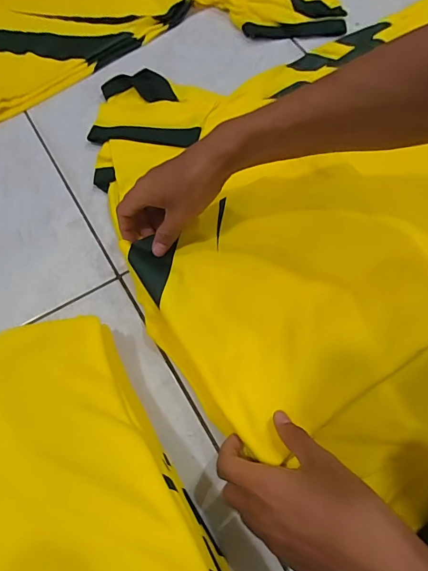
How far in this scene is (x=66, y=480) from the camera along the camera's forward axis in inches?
9.56

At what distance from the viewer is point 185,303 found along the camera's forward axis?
389 millimetres

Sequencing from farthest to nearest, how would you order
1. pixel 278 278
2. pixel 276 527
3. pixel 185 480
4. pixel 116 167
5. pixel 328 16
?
pixel 328 16, pixel 116 167, pixel 278 278, pixel 185 480, pixel 276 527

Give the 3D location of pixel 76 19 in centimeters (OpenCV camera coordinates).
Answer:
(-21.2, -40.4, 59.0)

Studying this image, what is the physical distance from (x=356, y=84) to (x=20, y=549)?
1.295 ft

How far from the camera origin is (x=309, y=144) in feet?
1.125

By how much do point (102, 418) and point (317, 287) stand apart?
0.257m

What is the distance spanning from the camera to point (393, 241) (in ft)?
1.425

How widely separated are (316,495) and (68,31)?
27.00 inches

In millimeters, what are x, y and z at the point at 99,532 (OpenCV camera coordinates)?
(-75, 160, 232)

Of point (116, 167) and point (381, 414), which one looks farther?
point (116, 167)

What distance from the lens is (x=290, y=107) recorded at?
0.325 metres

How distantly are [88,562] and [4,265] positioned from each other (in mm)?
342

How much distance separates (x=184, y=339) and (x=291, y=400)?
11.8 cm

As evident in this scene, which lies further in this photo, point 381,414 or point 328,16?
point 328,16

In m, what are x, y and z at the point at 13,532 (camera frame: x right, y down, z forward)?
(-0.128, 0.158, 0.223)

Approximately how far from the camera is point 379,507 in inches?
9.92

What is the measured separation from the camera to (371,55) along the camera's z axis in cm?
29.9

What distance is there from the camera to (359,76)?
300 millimetres

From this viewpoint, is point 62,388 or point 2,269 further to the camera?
point 2,269

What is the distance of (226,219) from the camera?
45.3 centimetres

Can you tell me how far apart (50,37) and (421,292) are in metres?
0.622

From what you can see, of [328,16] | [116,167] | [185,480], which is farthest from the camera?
[328,16]
